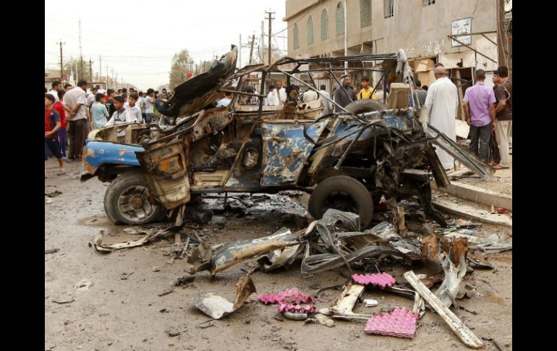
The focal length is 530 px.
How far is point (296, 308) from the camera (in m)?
4.39
